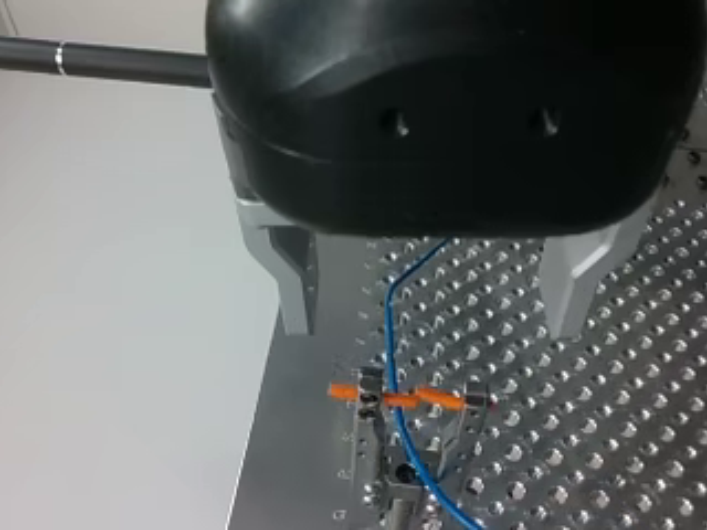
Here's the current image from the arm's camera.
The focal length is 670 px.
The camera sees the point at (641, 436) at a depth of 33.9 centimetres.
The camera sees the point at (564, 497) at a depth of 31.9 centimetres.
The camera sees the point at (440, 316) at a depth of 39.2 centimetres.
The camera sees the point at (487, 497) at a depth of 31.4 centimetres.
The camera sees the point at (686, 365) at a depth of 37.2 centimetres.
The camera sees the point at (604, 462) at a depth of 32.8 centimetres.
